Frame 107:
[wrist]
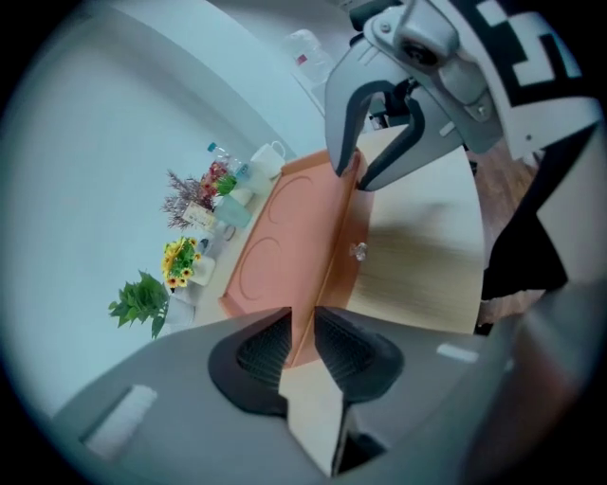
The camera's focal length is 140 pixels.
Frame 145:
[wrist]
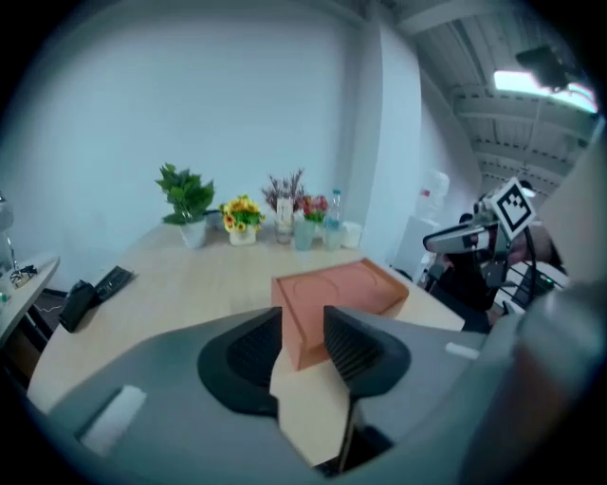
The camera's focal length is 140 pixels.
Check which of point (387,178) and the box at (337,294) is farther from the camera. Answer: point (387,178)
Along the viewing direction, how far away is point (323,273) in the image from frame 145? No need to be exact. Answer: 299 mm
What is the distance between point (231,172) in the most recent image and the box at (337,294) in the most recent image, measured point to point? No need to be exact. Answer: 876 mm
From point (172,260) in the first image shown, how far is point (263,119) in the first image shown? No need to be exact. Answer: 808 mm
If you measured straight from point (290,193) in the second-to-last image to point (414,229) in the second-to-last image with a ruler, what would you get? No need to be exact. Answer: 166 mm
